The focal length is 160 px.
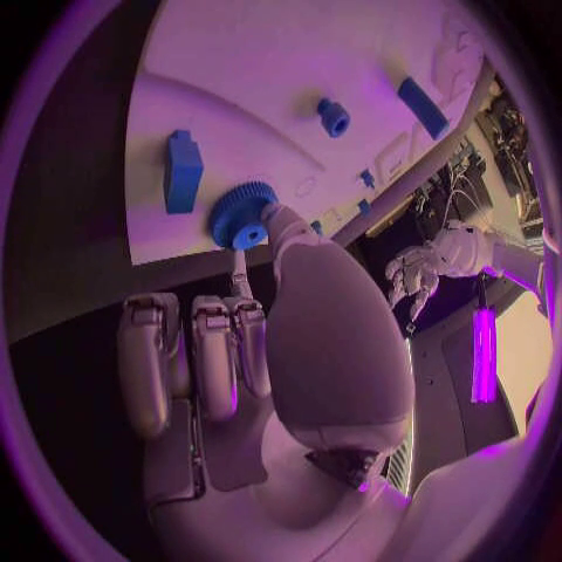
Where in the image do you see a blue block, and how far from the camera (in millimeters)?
(183, 169), 47 millimeters

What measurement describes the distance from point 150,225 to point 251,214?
72 mm

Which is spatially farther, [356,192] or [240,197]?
[356,192]

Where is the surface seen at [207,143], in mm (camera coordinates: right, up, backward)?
(-35, 57, -66)

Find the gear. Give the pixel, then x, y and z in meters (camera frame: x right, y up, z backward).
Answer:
(242,213), at (-0.025, 0.040, -0.111)

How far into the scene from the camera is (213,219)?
110mm

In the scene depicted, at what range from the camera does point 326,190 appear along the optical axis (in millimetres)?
171

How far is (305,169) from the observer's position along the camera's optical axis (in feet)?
0.404

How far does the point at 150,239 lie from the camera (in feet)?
0.304

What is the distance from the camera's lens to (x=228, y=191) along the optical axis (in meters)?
0.103

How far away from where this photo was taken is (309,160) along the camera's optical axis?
4.56 inches

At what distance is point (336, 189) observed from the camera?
182mm

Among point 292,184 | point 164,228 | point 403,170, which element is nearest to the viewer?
point 164,228

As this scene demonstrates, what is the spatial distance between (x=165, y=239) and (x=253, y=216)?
0.070 m

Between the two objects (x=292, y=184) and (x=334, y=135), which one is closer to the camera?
(x=334, y=135)

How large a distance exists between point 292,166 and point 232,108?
2.61 inches

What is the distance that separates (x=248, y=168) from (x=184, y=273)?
0.138 meters

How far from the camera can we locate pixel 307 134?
88mm

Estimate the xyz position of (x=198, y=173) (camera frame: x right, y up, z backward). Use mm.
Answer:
(-31, 34, -53)
